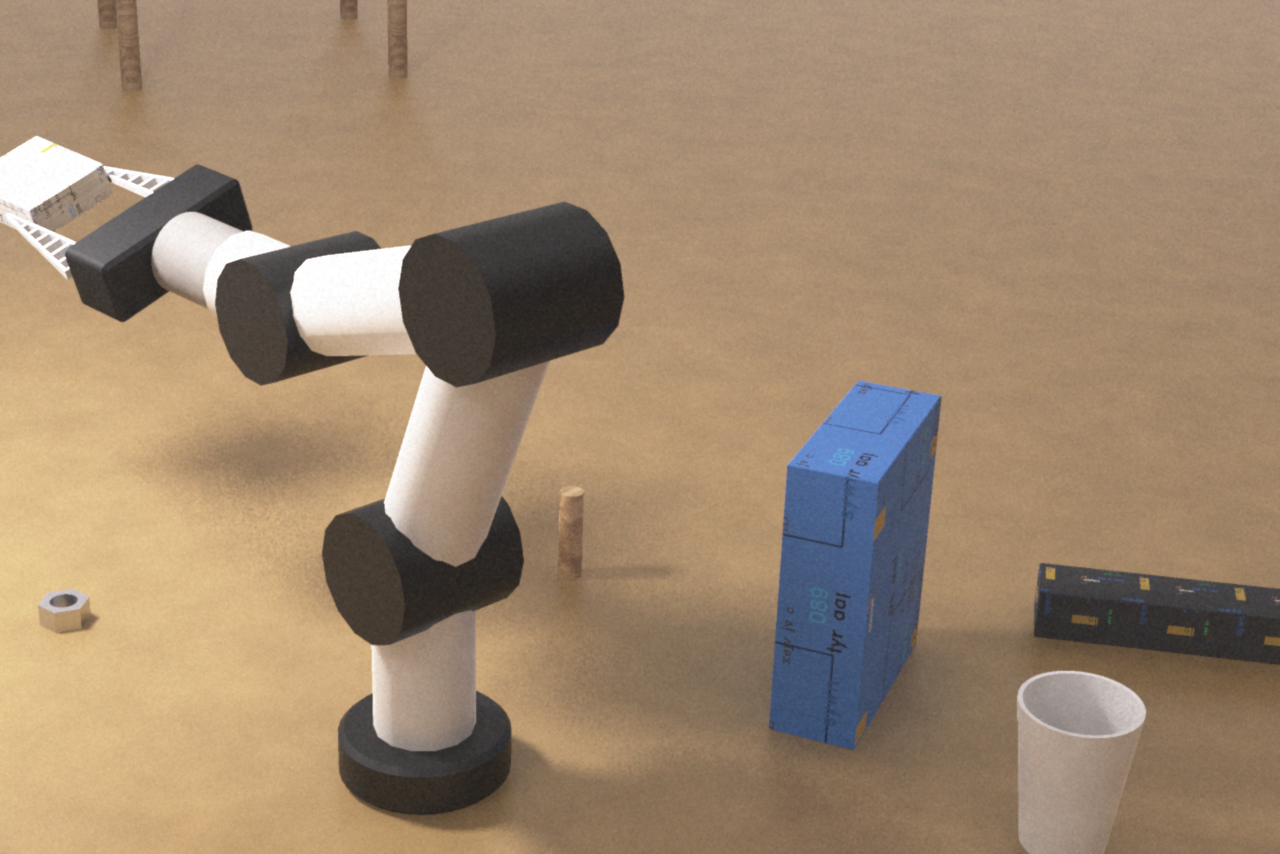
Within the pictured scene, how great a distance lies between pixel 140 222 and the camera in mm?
1446

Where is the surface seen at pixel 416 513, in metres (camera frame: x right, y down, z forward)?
(-0.134, 0.052, 1.224)

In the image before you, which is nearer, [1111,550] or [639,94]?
[1111,550]

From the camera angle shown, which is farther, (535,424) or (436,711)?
(535,424)

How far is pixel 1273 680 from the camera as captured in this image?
149.5 centimetres

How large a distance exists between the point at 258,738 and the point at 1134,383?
1005mm

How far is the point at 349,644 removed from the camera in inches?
58.92

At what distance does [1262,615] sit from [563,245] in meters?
0.670

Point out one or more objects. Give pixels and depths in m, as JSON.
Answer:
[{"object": "nut", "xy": [64, 610], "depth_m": 1.494}]

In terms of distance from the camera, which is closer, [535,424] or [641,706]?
[641,706]

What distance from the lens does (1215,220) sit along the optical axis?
2491mm

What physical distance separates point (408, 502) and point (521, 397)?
110 mm

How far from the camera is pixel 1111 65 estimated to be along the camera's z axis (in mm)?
3195

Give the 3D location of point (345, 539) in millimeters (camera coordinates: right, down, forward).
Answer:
(-182, 70, 1262)

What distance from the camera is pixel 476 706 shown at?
1360 mm

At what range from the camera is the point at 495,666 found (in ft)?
4.840

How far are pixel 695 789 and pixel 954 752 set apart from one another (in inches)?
7.32

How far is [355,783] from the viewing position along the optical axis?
131.1 centimetres
